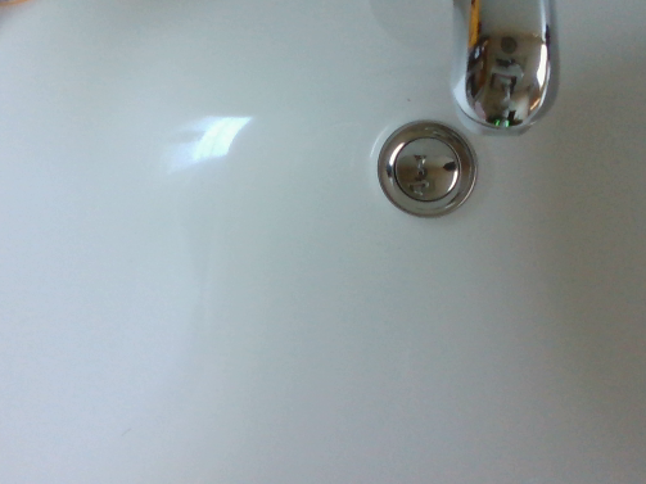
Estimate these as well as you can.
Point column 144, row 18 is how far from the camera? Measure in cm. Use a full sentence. Seen from the camera, point column 144, row 18 lies at a depth of 29.1 cm.
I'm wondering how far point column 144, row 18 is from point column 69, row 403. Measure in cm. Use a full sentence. Between point column 69, row 403 and point column 144, row 18, the distance is 14.7 cm.
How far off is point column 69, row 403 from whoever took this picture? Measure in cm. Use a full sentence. As far as I can tell, point column 69, row 403 is 29.2 cm from the camera.
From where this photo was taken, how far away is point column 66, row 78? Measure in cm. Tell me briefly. The depth of point column 66, row 78 is 29.1 cm.
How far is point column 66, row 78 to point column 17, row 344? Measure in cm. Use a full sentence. A string stretched from point column 66, row 78 to point column 17, row 344 would measure 10.2 cm.
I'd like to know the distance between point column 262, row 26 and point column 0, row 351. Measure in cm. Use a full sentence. Measured point to point, point column 262, row 26 and point column 0, row 351 are 15.7 cm apart.
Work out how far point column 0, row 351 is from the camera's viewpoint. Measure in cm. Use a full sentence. The camera sees point column 0, row 351 at a depth of 29.2 cm.
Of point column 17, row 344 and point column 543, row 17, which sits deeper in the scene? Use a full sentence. In this photo, of point column 17, row 344 and point column 543, row 17, the more distant one is point column 17, row 344.
